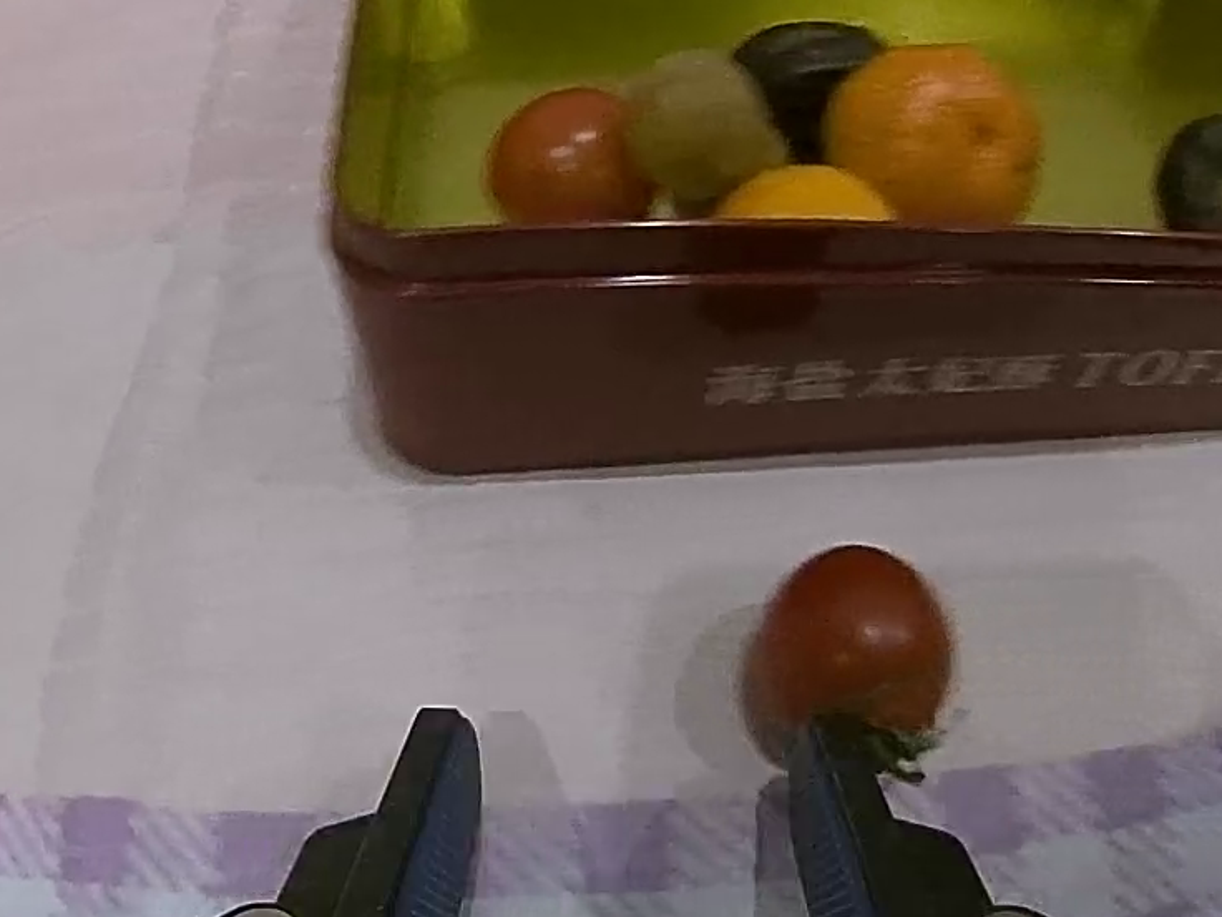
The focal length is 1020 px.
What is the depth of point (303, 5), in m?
0.238
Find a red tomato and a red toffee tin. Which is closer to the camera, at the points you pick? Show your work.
Red tomato: at (850, 643), depth ≈ 12.4 cm
Red toffee tin: at (955, 396), depth ≈ 15.6 cm
Compare the depths: 12.4 < 15.6
Closer to the camera: red tomato
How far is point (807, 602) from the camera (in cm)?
12.8
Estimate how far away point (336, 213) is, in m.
0.126
